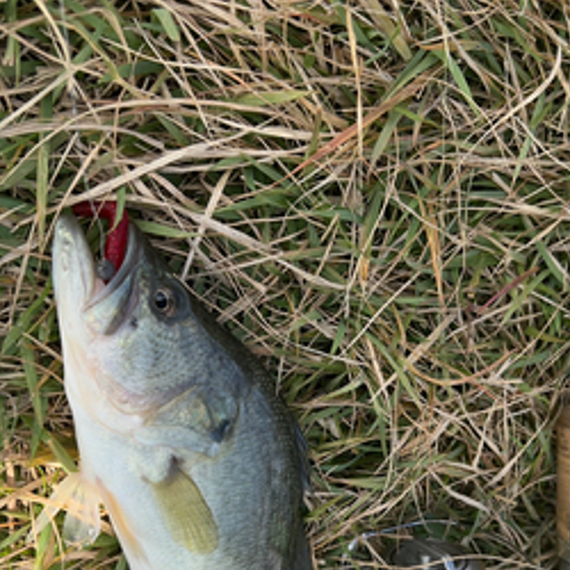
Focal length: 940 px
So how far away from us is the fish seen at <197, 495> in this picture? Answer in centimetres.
36.5 cm.
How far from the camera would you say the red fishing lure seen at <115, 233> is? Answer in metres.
0.347 m.
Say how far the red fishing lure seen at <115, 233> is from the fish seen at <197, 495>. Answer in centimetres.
10.4 cm.
